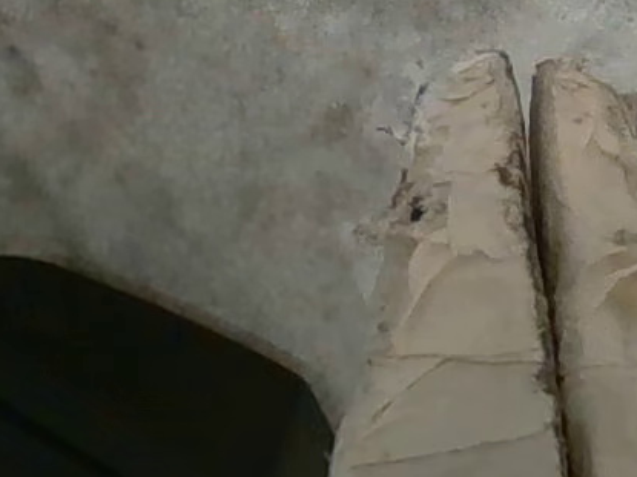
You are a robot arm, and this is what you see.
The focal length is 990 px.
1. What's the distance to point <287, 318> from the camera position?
approximately 0.544 m
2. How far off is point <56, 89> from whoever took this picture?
approximately 0.495 m
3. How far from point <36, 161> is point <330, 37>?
approximately 0.167 m
